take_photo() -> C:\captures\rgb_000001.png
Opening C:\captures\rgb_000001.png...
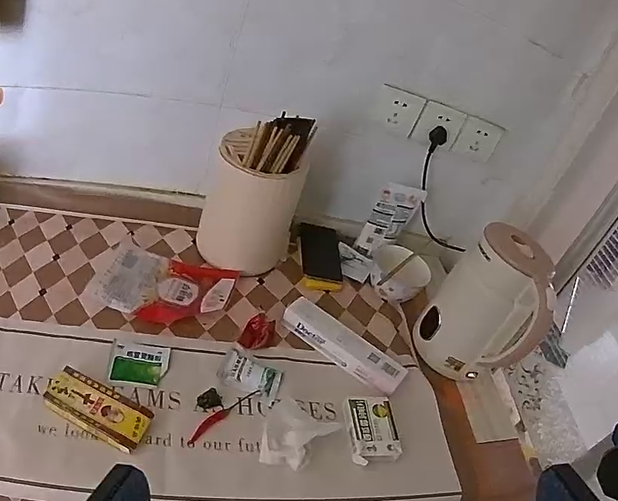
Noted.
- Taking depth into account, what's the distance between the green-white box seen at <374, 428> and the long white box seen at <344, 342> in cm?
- 14.1 centimetres
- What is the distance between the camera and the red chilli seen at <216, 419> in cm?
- 53.4 centimetres
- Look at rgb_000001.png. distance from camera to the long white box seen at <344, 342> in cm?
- 66.6 centimetres
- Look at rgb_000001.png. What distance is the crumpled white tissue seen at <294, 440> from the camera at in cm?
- 52.2 centimetres
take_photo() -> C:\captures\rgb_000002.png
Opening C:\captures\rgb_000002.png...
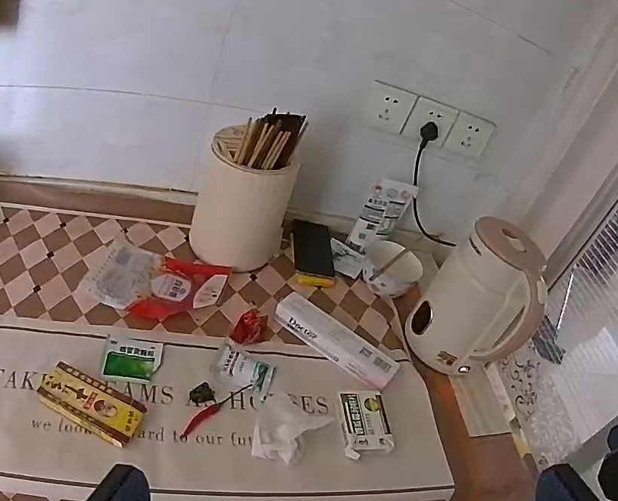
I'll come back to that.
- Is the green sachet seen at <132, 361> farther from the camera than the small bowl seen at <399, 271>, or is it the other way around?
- The small bowl
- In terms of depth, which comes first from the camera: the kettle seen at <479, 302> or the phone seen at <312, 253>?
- The kettle
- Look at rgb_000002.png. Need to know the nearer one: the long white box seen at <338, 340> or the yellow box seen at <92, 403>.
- The yellow box
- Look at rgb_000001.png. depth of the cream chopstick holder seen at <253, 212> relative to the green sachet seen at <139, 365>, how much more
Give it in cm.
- 11.3 centimetres
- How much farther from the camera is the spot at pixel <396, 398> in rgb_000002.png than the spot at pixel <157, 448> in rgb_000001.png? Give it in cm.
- 16.5 centimetres
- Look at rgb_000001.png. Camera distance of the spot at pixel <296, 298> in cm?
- 74.2 centimetres
